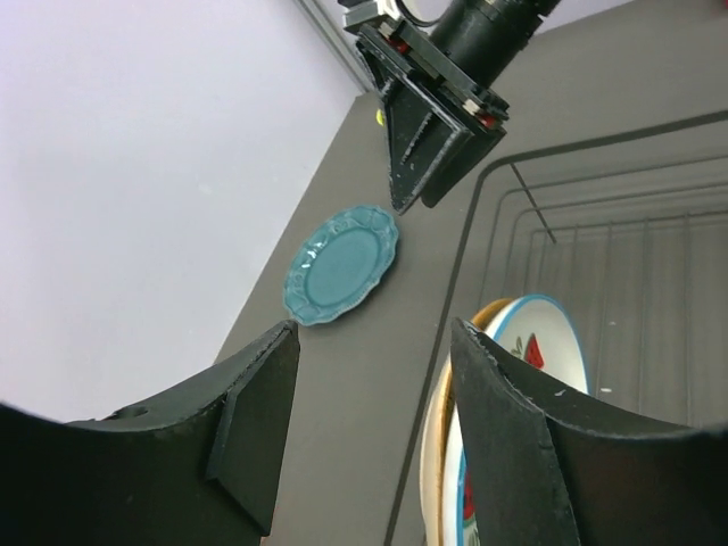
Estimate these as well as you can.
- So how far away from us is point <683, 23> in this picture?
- ~532 millimetres.
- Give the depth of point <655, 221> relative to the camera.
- ~418 millimetres.
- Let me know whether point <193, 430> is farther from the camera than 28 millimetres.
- Yes.
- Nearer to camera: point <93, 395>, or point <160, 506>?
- Point <160, 506>.
